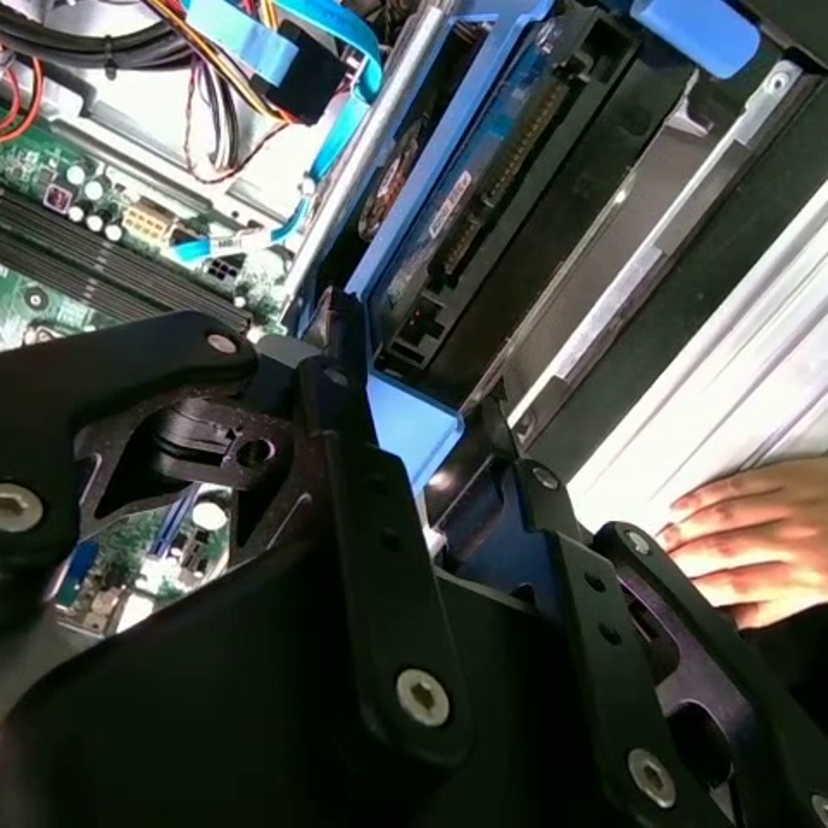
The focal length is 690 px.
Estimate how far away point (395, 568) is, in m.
0.08
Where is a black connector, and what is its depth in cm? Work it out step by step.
Location: (314, 76)
Opposite edges: (276, 106), (319, 43)
Span in pixels = √((319 - 276)² + (106 - 43)²) = 76 px
Real span ≈ 1.4 cm
Distance from the camera = focal length × real span / span in pixels = 690 × 1.4 / 76 = 12.7 cm
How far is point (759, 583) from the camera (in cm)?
39.6
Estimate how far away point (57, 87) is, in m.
0.30
